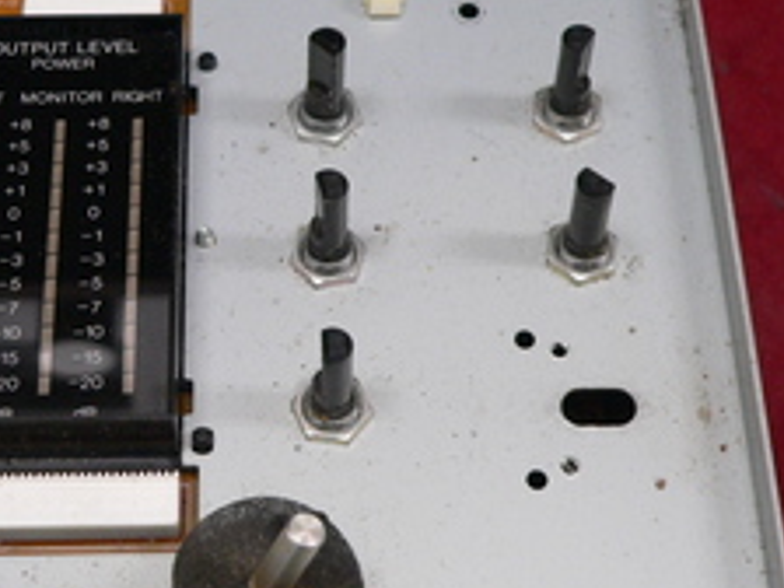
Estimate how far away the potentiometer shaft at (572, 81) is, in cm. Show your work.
Edge pixels: (571, 24), (570, 142)
Physical size: about 2.0 cm
Size in the image = sqrt((571 - 570)^2 + (142 - 24)^2) = 118 px
Focal length: about 1880 px
Depth = focal length * physical size / size in the image = 1880 * 2.0 / 118 = 31.9 cm
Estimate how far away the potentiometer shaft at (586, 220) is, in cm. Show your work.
Edge pixels: (582, 168), (582, 284)
Physical size: about 1.9 cm
Size in the image = 284 - 168 = 116 px
Depth = focal length * physical size / size in the image = 1880 * 1.9 / 116 = 30.8 cm
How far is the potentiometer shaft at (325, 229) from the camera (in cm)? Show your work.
Edge pixels: (317, 171), (337, 284)
Physical size: about 1.8 cm
Size in the image = sqrt((337 - 317)^2 + (284 - 171)^2) = 115 px
Depth = focal length * physical size / size in the image = 1880 * 1.8 / 115 = 29.4 cm
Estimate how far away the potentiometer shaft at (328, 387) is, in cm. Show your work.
Edge pixels: (323, 328), (349, 442)
Physical size: about 1.8 cm
Size in the image = sqrt((349 - 323)^2 + (442 - 328)^2) = 117 px
Depth = focal length * physical size / size in the image = 1880 * 1.8 / 117 = 28.9 cm
